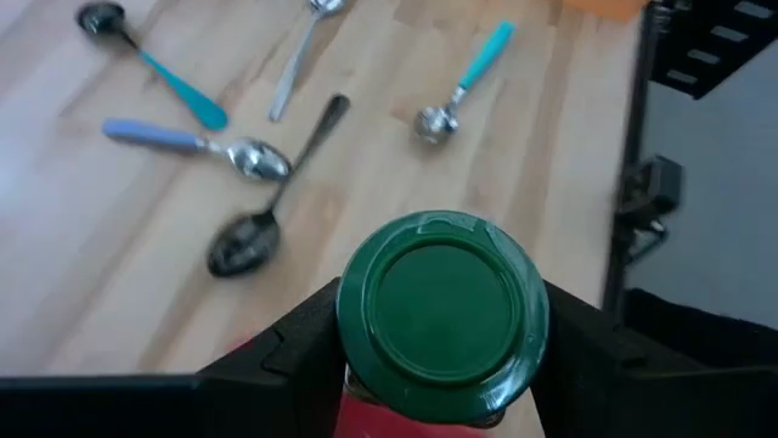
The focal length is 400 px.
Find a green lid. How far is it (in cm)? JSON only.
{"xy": [444, 299], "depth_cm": 7.9}
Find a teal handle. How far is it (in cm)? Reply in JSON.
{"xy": [209, 113], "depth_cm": 34.9}
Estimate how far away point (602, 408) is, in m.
0.063
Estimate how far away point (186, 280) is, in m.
0.297
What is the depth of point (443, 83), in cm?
40.0
